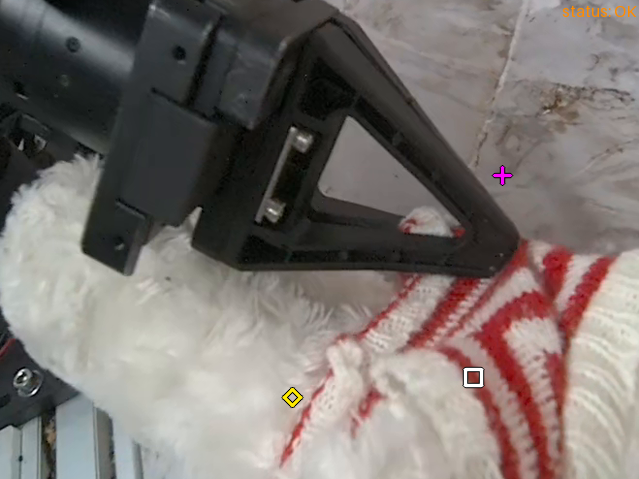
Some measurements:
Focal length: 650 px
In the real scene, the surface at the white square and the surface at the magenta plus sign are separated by twenty-one centimetres, point to point.
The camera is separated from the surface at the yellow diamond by sixteen centimetres.
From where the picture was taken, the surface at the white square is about eleven centimetres away.
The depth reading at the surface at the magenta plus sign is thirty-one centimetres.
